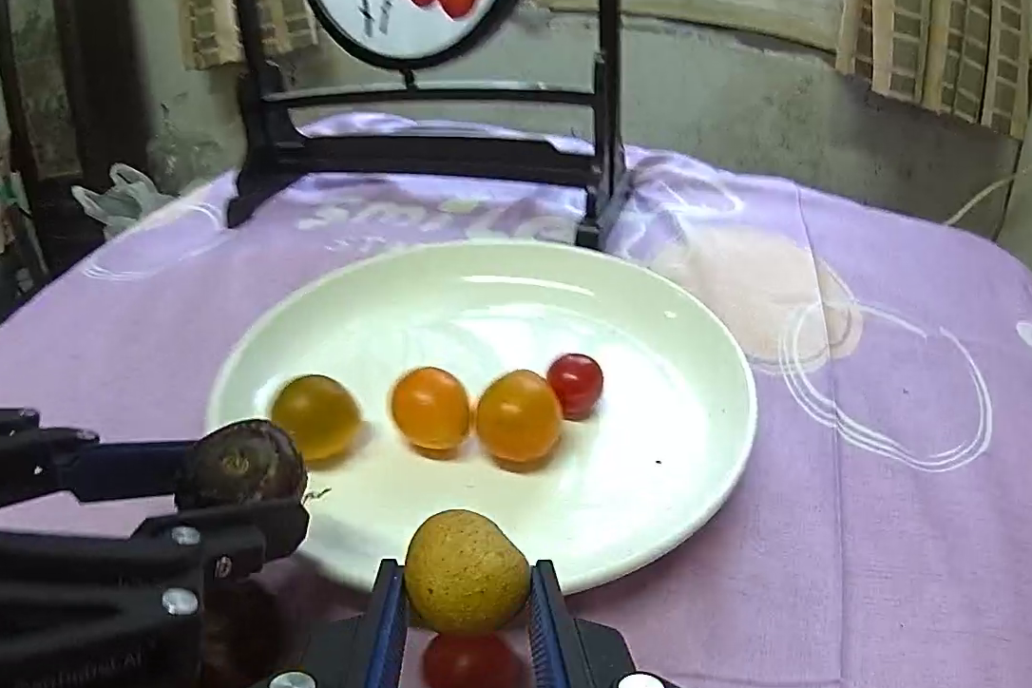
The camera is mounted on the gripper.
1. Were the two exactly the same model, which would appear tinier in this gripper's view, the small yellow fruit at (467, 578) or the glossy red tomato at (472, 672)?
The glossy red tomato.
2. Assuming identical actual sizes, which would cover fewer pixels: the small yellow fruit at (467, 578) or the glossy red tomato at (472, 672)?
The glossy red tomato.
